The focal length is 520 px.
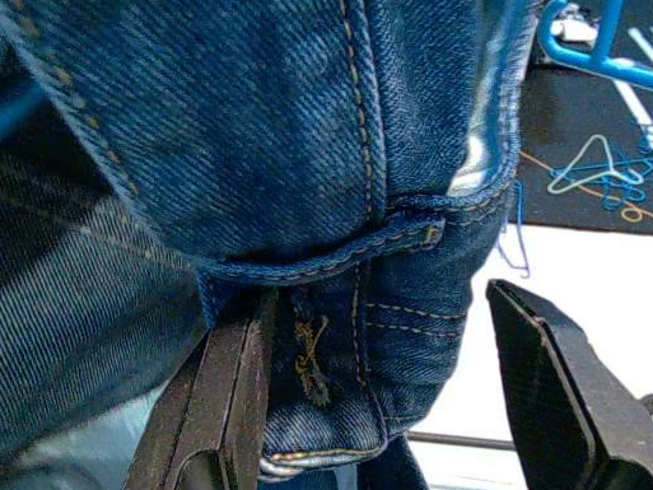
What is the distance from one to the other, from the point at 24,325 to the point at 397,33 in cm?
10.4

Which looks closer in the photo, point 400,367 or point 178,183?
point 178,183

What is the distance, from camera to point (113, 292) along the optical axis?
0.13 m

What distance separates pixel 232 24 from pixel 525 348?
0.234 feet

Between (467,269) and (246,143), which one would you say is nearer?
(246,143)

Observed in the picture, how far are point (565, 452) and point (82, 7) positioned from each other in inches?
3.49

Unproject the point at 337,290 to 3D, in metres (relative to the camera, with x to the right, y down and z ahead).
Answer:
(0.003, 0.010, 0.109)

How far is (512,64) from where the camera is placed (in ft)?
0.29

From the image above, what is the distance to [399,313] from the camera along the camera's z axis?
113 millimetres

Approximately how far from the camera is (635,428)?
70mm

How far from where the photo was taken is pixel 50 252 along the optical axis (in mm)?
119

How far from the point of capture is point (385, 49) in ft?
0.24

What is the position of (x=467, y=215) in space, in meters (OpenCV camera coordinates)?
(0.026, -0.005, 0.094)

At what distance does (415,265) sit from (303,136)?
39mm

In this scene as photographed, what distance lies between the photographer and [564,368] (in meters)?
0.08

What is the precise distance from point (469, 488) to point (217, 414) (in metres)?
0.79

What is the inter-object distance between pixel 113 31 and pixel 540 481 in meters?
0.09

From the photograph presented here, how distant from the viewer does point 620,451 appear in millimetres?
66

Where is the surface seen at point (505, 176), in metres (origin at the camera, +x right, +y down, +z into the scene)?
(0.033, -0.013, 0.093)

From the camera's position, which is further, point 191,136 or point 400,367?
point 400,367

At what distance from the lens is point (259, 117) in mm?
74
